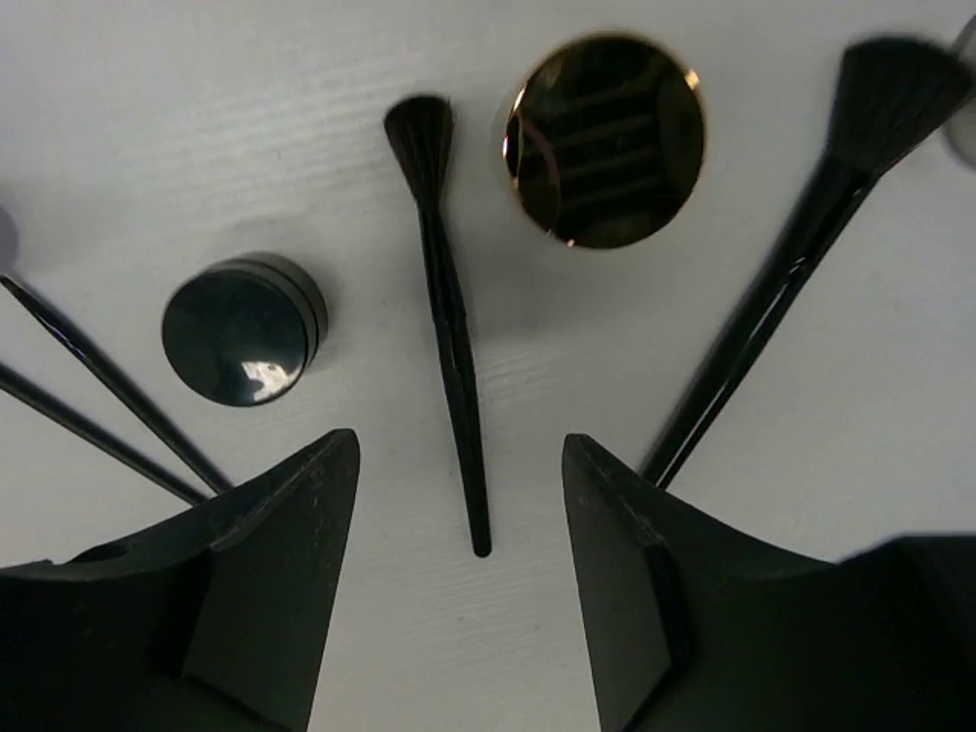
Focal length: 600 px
(1) How close are the fingertips to the black brush at (900, 84), distance-wise?
Solution: 0.193 m.
(2) How far should you strafe to line up with the small dark compact at (246, 327)?
Solution: Left: 0.070 m.
(3) Tool tip moves 0.11 m along its heading. Still short of the small dark compact at (246, 327) afterwards?
Solution: No.
